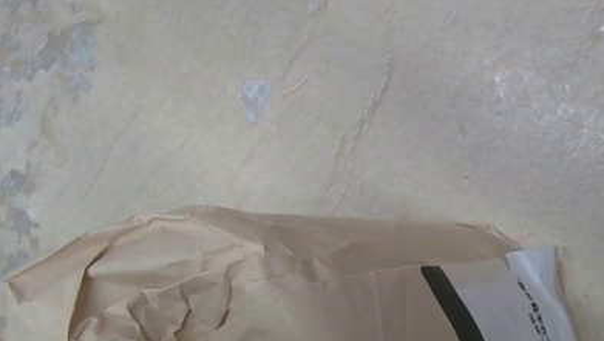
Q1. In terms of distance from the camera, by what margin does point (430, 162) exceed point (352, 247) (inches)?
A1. By about 3.6 inches.

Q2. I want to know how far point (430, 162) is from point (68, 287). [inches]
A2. It's about 5.3 inches.

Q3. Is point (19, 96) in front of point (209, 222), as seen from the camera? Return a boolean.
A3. false

